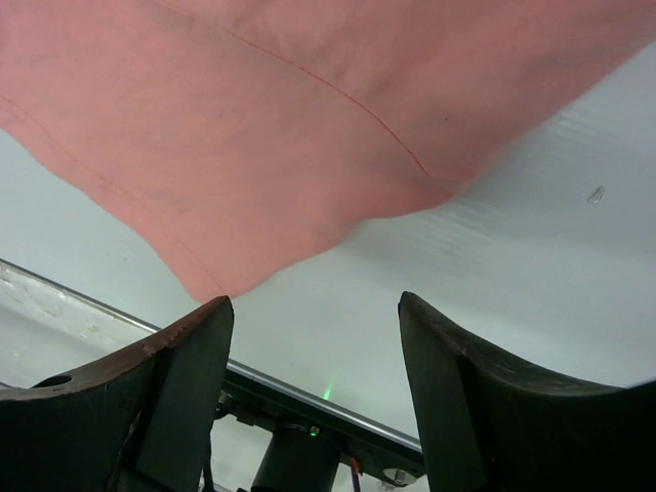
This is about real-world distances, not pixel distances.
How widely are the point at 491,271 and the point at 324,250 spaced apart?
0.078 meters

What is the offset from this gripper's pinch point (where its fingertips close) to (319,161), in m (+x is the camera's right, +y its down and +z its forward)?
(0.001, -0.055, 0.017)

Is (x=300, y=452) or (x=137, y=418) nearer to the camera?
(x=137, y=418)

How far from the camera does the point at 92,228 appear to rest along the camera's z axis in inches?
10.33

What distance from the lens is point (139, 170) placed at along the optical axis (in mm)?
206

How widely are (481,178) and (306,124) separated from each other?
0.228 feet

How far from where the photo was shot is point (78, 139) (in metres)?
0.204

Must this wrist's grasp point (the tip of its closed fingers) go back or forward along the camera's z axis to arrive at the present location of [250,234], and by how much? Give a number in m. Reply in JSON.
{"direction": "forward", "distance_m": 0.062}

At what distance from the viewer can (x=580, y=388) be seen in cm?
6.1

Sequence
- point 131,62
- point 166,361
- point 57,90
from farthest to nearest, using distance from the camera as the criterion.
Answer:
1. point 57,90
2. point 131,62
3. point 166,361

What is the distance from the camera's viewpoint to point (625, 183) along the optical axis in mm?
136

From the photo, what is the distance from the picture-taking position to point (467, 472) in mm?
77

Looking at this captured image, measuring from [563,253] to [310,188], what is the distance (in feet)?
0.354

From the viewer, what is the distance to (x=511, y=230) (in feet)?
0.535

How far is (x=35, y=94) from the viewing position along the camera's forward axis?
0.193 metres

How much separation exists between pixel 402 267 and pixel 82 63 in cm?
16.9

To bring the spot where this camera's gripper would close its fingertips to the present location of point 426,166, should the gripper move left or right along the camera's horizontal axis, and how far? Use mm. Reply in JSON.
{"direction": "right", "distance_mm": 41}

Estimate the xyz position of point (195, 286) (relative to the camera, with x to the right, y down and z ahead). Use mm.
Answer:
(-85, 24, 254)

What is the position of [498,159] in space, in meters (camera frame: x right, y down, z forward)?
(0.060, -0.032, 0.143)

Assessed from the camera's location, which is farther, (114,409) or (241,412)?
(241,412)

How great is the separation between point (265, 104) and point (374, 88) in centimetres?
4.4

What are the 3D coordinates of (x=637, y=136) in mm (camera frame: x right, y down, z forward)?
(96, -35, 125)

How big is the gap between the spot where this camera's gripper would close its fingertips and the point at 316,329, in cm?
11.6

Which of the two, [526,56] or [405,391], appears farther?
[405,391]

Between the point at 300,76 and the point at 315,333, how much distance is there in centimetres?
16.7

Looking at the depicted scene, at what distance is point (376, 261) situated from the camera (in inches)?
7.88

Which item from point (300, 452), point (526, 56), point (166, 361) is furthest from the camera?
point (300, 452)
